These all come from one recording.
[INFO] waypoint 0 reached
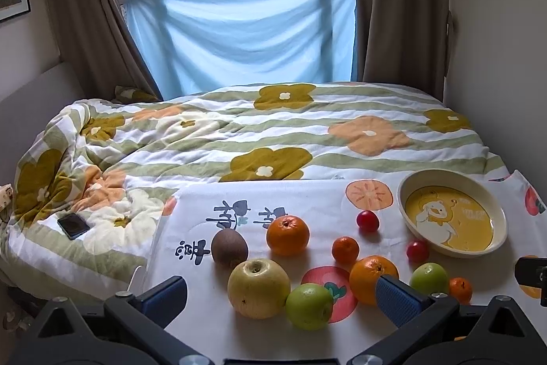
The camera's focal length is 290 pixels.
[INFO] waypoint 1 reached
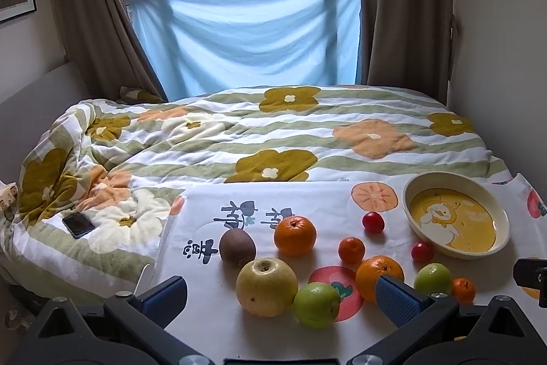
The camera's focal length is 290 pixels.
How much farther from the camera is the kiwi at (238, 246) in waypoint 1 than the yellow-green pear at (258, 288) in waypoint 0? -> 0.08 metres.
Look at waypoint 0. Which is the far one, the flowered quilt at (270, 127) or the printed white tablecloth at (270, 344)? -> The flowered quilt.
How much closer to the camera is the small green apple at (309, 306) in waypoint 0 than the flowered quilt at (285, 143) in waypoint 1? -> 0.69 metres.
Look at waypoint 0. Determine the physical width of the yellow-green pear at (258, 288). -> About 0.07 metres.
